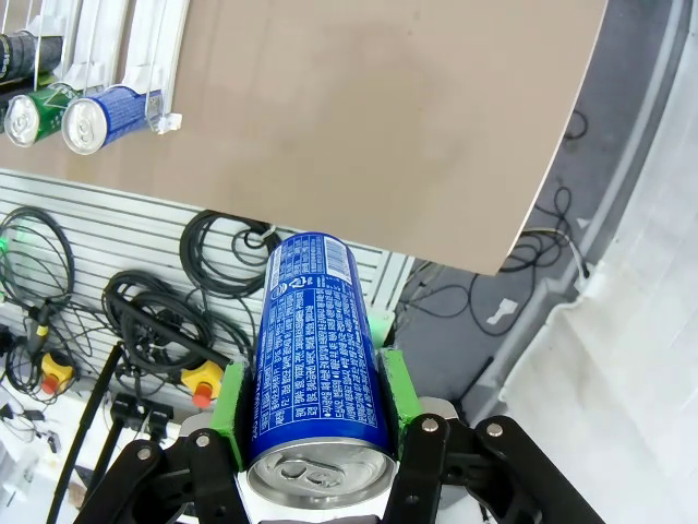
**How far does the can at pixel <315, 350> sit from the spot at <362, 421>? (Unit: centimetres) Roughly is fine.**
3 centimetres

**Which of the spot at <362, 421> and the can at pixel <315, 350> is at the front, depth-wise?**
the spot at <362, 421>

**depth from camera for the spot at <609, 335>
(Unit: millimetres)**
1302 millimetres

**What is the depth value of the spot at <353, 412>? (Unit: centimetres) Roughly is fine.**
11 centimetres

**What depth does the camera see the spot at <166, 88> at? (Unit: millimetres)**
380 millimetres

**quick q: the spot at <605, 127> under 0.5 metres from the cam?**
nope

